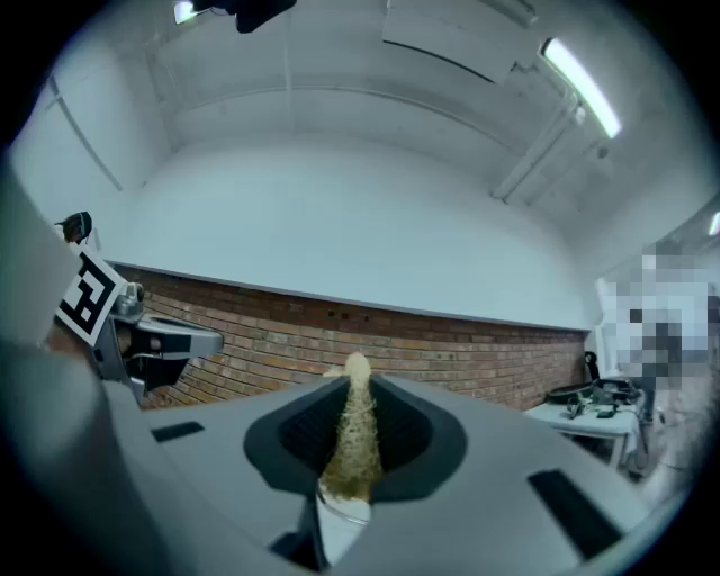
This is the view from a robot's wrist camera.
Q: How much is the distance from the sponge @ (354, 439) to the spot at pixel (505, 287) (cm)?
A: Just about 138.3 centimeters.
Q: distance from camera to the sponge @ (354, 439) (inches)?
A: 3.2 inches, roughly.
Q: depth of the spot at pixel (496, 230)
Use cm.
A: Depth: 119.7 centimeters.
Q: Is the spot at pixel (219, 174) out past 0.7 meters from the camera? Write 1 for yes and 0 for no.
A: 1
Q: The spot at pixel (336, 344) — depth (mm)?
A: The depth is 849 millimeters.
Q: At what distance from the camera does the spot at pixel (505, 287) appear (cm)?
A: Looks like 99.6 centimeters.
